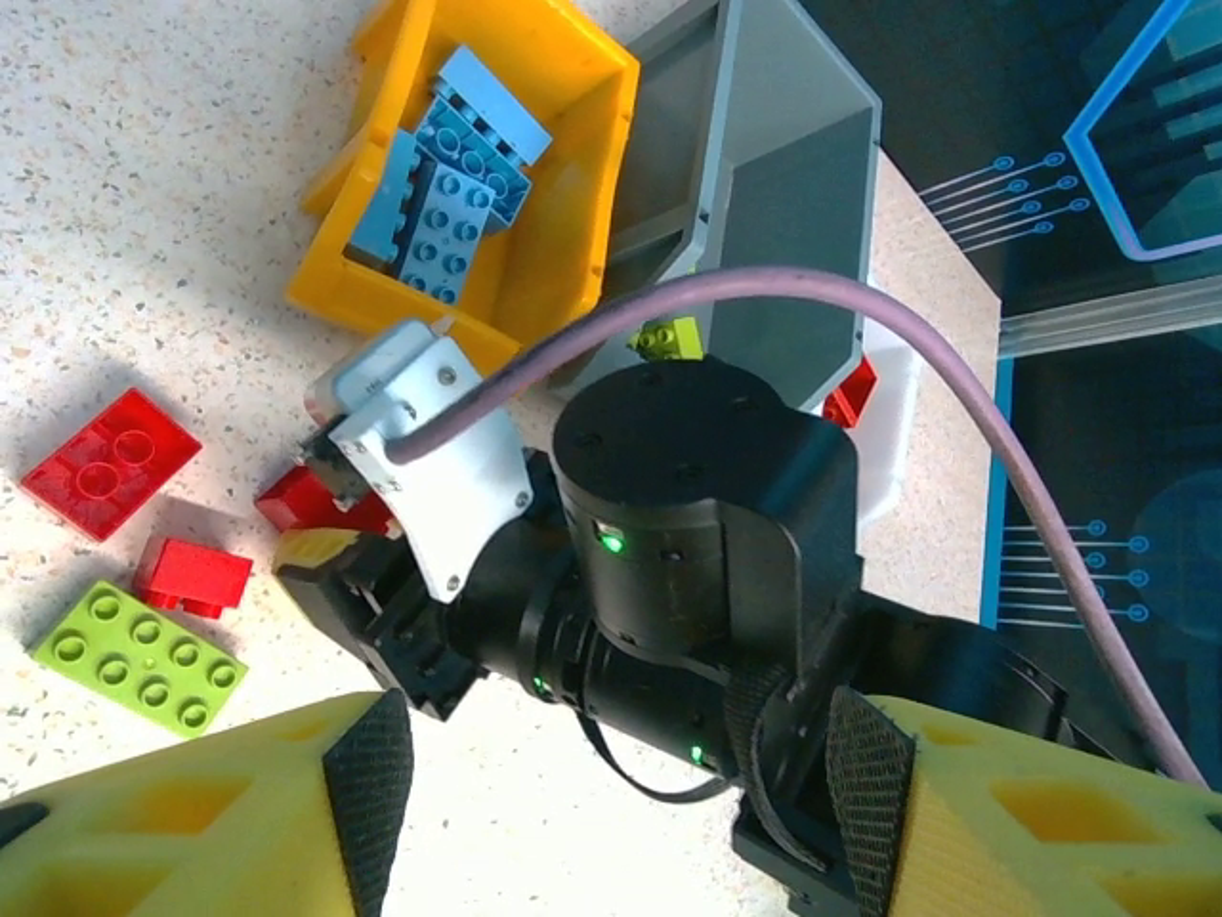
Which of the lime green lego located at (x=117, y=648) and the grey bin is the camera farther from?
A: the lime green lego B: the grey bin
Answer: B
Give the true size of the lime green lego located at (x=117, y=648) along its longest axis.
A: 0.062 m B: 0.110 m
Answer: A
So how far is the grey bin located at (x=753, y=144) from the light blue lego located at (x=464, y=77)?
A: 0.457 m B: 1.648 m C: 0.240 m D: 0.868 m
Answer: C
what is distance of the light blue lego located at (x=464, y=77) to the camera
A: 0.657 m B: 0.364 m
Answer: B
